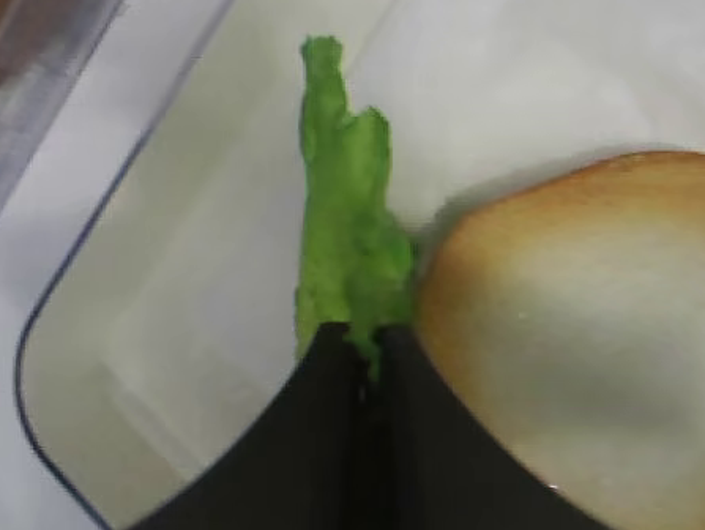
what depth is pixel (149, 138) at 8.1 inches
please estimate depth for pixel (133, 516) 8.6 inches
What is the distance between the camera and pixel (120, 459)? 9.1 inches
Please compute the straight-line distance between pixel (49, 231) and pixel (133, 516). 3.7 inches
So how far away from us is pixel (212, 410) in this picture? 9.0 inches
